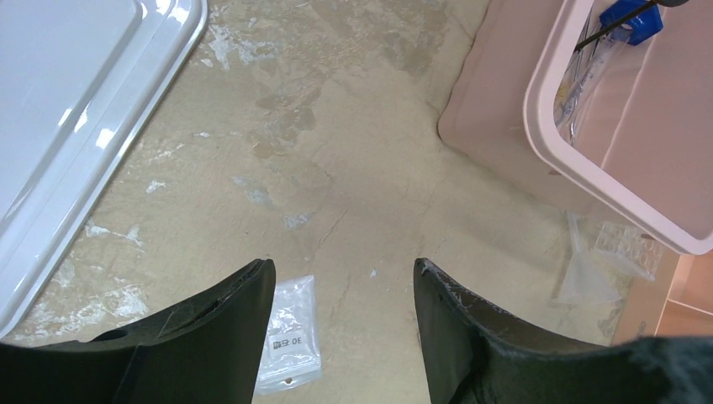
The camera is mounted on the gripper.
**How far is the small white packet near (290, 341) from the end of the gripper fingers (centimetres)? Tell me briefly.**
It's 18.9 centimeters.

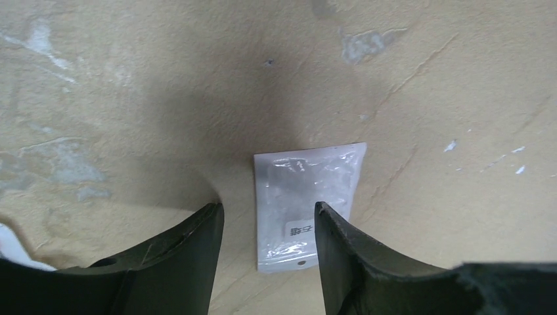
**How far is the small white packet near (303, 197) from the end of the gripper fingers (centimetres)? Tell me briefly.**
It's 2.2 centimeters.

